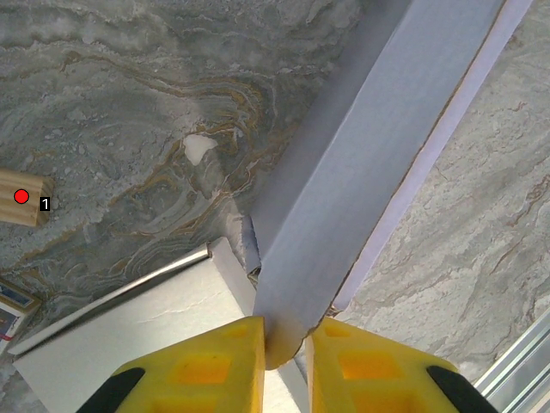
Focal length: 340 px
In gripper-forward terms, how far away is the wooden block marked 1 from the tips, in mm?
Roughly 109 millimeters
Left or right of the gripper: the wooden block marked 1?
Left
